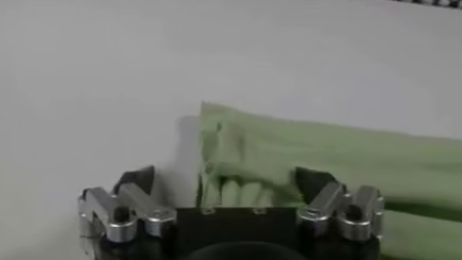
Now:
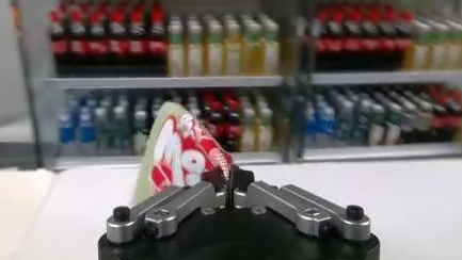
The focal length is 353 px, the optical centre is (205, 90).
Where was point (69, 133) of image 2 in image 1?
out of view
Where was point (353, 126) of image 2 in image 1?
hidden
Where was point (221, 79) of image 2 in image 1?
out of view
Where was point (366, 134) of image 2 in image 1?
hidden
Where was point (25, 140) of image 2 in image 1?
out of view
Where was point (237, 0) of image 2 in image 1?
out of view
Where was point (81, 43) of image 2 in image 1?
out of view
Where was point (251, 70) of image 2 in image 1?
out of view
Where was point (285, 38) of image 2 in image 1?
out of view
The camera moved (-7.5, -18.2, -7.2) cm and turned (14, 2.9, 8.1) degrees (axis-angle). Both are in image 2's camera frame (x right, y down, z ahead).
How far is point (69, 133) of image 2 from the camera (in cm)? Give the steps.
In image 1: out of view, so can't triangulate
Estimated depth ≈ 136.5 cm
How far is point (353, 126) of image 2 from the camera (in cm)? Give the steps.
In image 1: hidden, so can't triangulate
Estimated depth ≈ 148.8 cm
